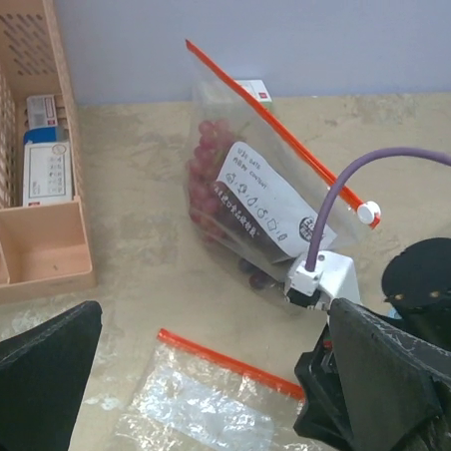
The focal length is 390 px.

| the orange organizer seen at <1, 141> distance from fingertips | 42.2 cm |
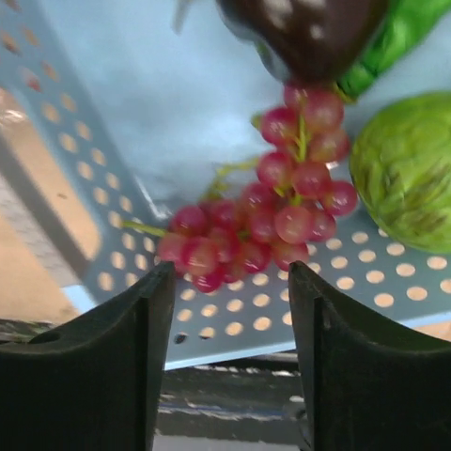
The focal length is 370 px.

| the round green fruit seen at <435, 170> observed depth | 13.5 cm |
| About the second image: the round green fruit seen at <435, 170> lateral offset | right by 7.5 cm |
